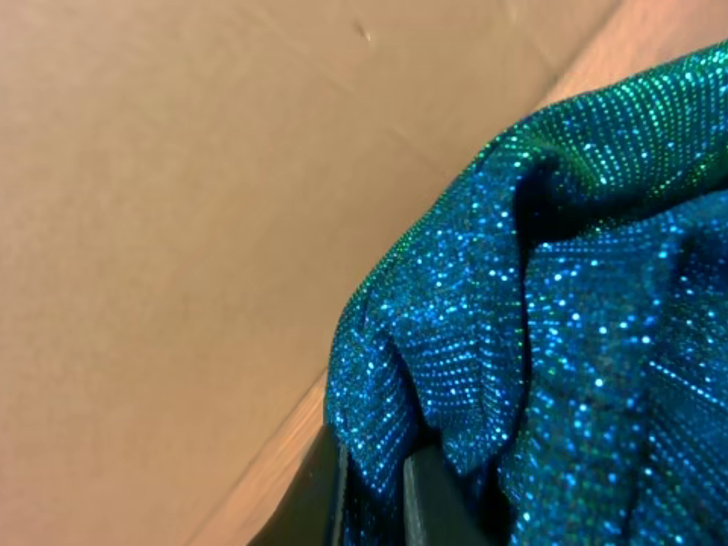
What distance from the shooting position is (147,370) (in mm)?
479

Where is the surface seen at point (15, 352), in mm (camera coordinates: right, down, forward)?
(-284, 65, 403)

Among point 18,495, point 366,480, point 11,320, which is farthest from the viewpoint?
point 18,495

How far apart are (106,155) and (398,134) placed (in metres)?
0.24

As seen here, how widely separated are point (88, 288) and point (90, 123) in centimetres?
13.8

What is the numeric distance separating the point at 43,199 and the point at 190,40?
15.1cm

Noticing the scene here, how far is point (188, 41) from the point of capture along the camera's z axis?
1.086ft

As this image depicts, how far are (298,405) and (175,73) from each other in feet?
1.40

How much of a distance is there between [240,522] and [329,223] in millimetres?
439

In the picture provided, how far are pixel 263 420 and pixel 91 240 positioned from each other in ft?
1.07

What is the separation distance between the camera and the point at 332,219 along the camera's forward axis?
47.7 cm

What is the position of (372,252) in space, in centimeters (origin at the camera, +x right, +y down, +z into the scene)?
(0.9, -2.2, 52.8)

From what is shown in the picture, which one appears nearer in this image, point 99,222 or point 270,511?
point 99,222

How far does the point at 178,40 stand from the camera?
328 mm

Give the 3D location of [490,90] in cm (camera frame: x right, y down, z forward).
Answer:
(12.3, -17.7, 47.5)

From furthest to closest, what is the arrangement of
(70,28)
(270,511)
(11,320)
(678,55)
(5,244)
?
(270,511)
(678,55)
(11,320)
(5,244)
(70,28)

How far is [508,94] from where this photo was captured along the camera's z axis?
0.49m

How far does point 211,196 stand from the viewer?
15.87 inches

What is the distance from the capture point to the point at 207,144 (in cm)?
37.7

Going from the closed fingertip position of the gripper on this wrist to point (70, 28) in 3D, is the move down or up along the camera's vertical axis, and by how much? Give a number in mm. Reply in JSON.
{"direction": "up", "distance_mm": 181}

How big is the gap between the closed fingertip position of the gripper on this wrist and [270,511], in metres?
0.60

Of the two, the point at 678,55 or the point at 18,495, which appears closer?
the point at 678,55

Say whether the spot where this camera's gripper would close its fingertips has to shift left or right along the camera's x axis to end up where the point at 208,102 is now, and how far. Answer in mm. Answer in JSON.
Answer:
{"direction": "left", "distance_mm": 114}

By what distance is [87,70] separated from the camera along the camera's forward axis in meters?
0.31

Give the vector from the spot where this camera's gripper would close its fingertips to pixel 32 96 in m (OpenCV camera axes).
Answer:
(-0.208, -0.144, 0.214)

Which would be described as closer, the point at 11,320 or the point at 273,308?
the point at 11,320

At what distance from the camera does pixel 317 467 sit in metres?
0.07
